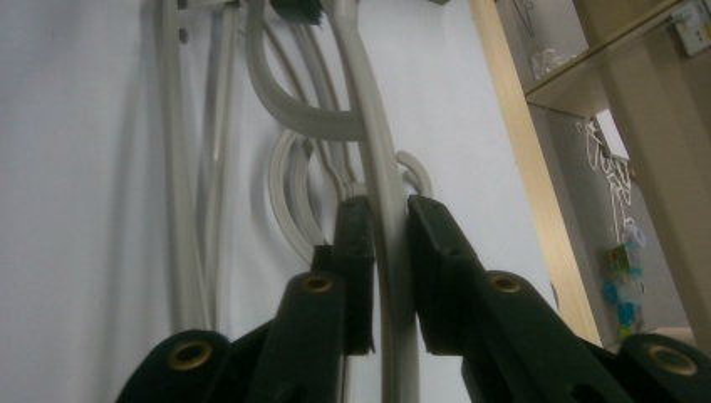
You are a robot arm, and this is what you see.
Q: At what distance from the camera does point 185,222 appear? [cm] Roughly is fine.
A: ~22 centimeters
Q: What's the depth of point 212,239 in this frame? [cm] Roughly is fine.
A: ~22 centimeters
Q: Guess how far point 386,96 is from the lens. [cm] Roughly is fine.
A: ~34 centimeters
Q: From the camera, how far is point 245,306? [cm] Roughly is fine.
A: ~22 centimeters
